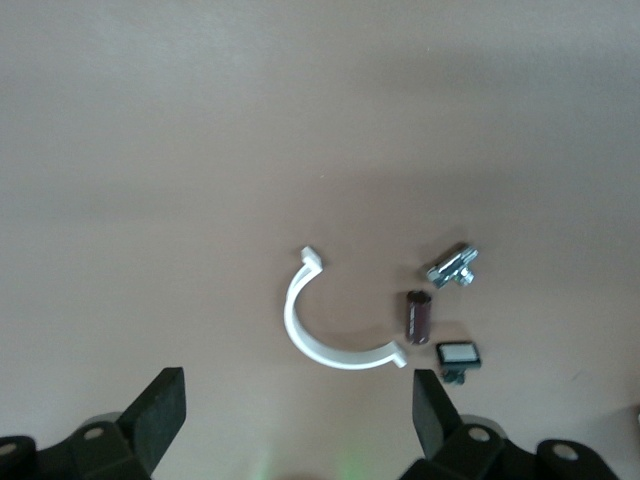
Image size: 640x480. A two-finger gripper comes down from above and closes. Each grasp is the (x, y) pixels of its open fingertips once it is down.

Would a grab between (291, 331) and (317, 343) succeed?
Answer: No

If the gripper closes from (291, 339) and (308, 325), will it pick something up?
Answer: Yes

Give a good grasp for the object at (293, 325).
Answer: [[294, 345], [314, 329]]

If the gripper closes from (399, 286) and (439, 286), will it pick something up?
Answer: No

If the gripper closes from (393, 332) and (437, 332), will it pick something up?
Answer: Yes

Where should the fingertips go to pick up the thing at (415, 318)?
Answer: [[397, 314], [436, 313]]

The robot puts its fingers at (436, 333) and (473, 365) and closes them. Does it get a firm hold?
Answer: No

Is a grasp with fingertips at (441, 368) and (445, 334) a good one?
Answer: Yes

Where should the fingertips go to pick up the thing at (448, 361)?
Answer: [[423, 345], [486, 357]]

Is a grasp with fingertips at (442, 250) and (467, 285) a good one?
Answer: Yes

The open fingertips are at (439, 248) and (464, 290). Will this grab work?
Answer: Yes

